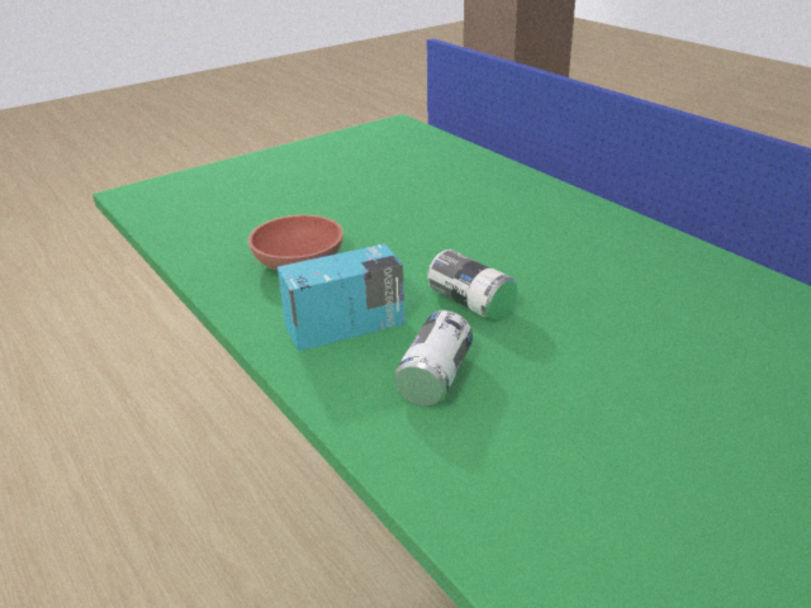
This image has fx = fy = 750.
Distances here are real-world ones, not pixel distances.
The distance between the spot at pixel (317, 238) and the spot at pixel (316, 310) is 28.4 cm.
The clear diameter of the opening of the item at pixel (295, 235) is 13.9 cm.
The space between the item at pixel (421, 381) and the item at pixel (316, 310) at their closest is 6.4 cm.
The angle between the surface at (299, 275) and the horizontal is 0°.
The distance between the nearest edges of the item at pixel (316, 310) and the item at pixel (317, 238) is 9.4 cm.
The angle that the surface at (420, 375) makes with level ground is 90°.
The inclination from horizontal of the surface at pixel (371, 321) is 90°.
